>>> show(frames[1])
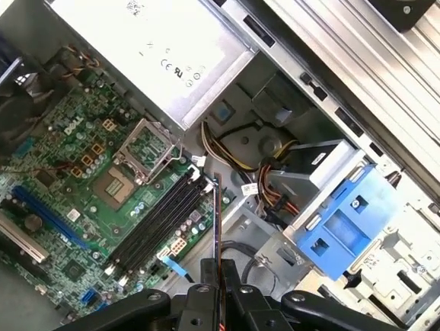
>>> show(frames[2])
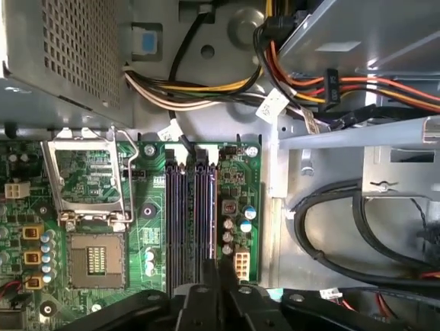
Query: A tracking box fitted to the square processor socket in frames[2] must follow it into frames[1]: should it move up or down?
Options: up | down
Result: up
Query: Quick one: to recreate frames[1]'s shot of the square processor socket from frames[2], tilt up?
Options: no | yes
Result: no
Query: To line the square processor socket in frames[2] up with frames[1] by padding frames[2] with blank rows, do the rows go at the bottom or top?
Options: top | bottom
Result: bottom
